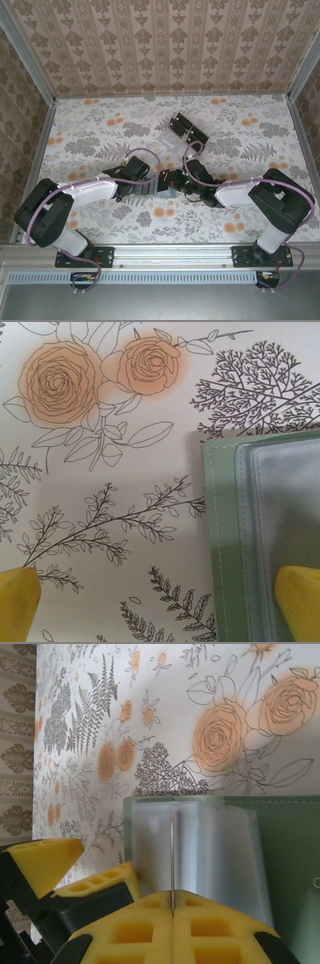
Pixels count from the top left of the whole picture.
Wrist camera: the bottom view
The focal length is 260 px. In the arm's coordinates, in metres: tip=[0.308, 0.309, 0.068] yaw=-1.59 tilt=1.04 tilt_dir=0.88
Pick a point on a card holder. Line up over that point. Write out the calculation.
Card holder: pixel (308, 844)
Spot straight below the gripper: (244, 887)
Gap right in the image ≈ 0.026 m
Gap up in the image ≈ 0.019 m
Image right, in the arm's axes = (cos(yaw), sin(yaw)) = (cos(-1.59), sin(-1.59)) = (-0.019, -1.000)
Image up, in the arm's axes = (-sin(yaw), cos(yaw)) = (1.000, -0.019)
Move = gap right × image right + gap up × image up = 0.026 × (-0.019, -1.000) + 0.019 × (1.000, -0.019) = (0.019, -0.026) m
New position = tip + move = (0.308, 0.309) + (0.019, -0.026) = (0.327, 0.283) m
Distance to move = √(0.019² + (-0.026)²) = 0.032 m
Lined up already (within 0.02 m)? 0.032 ≥ 0.02, so no
